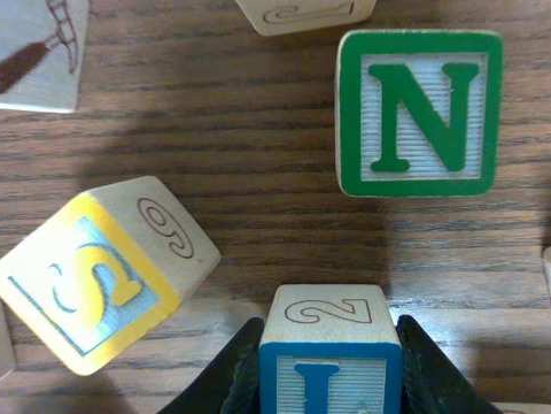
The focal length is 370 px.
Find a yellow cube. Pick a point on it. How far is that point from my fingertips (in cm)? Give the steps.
Where the fingertips would meet: at (319, 339), depth ≈ 9.5 cm
Yellow cube: at (102, 271), depth ≈ 7.4 cm
Forward = object depth − fingertip depth = 7.4 − 9.5 = -2.1 cm
Right of the fingertips ≈ -4.3 cm
Down from the fingertips ≈ -2.1 cm
Total distance = √(forward² + right² + down²) = √((-2.1)² + (-4.3)² + (-2.1)²) = 5.2 cm
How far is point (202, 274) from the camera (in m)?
0.09
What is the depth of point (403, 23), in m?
0.09
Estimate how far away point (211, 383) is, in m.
0.06
